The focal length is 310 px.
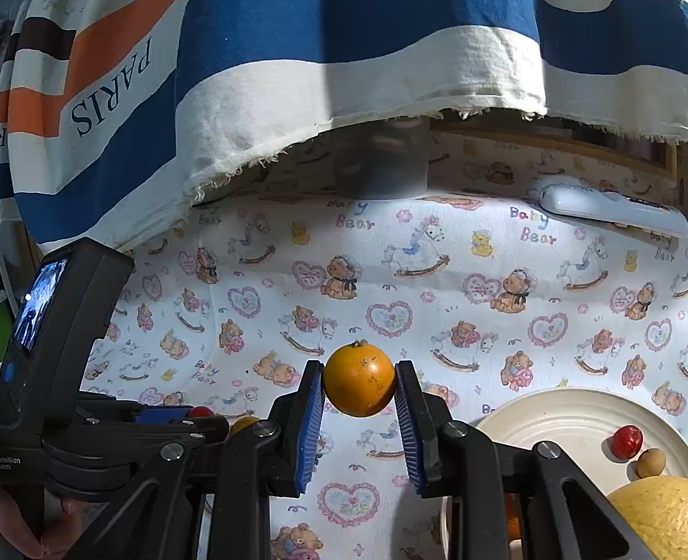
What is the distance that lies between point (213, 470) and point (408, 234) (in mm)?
184

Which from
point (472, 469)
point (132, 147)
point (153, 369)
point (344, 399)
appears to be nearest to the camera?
point (472, 469)

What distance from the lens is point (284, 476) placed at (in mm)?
64

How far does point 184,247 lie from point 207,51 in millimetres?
203

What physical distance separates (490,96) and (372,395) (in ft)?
0.471

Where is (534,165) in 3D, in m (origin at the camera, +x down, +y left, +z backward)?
(-0.123, -0.198, -0.266)

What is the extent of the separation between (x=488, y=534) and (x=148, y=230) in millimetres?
252

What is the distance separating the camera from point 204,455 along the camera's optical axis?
0.069m

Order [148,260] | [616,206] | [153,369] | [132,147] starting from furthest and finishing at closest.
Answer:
1. [148,260]
2. [153,369]
3. [132,147]
4. [616,206]

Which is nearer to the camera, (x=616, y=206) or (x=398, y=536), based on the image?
(x=398, y=536)

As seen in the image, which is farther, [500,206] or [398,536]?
[500,206]

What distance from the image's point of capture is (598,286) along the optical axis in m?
0.181

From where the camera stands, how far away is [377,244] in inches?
8.54

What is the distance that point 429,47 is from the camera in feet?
0.409

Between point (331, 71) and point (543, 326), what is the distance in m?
0.236

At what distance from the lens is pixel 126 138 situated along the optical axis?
0.189 metres

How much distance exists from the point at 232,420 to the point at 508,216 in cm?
25.2

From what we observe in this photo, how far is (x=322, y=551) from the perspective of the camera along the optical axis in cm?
11.8

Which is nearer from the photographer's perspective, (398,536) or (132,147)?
(398,536)

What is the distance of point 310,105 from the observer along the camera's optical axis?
0.479ft

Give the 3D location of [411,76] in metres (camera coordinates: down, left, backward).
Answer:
(-0.113, -0.036, -0.142)

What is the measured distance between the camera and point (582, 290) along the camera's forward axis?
186 millimetres

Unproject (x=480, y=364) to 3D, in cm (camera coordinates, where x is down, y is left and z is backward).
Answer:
(6.9, -11.1, -23.0)
